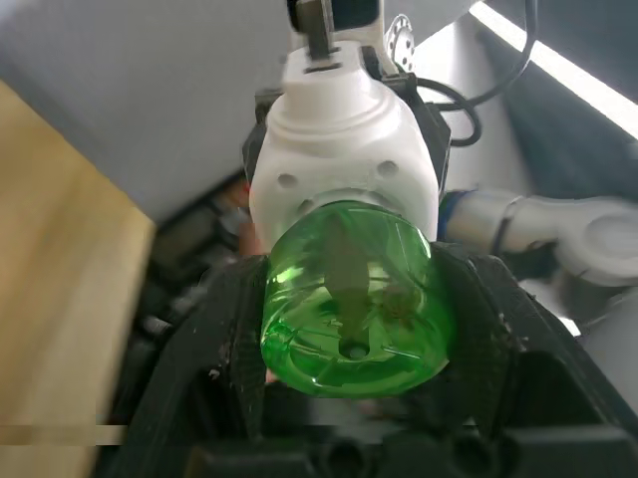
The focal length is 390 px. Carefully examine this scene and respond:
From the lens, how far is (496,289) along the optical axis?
0.240 feet

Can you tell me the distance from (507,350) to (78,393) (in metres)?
0.323

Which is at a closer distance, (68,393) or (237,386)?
(237,386)

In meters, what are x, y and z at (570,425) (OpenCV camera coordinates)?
(0.040, 0.029, 0.061)

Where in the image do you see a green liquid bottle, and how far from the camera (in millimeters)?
[348,303], 81 millimeters

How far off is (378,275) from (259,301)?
0.026 meters

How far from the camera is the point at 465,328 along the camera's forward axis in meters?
0.078

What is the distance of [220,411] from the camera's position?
66 millimetres

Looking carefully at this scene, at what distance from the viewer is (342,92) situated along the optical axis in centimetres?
9.6

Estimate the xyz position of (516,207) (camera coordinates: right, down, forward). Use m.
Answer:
(0.149, -0.023, 0.293)

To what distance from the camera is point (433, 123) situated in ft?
0.501

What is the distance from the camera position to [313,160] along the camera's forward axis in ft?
0.333

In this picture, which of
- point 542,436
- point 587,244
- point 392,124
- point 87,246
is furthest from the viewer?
point 87,246

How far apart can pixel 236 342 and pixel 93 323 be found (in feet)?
1.097

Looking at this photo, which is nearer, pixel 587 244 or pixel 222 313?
pixel 222 313

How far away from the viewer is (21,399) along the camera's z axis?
0.830 ft

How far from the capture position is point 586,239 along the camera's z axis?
0.259 meters

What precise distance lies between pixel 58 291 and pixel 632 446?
381mm
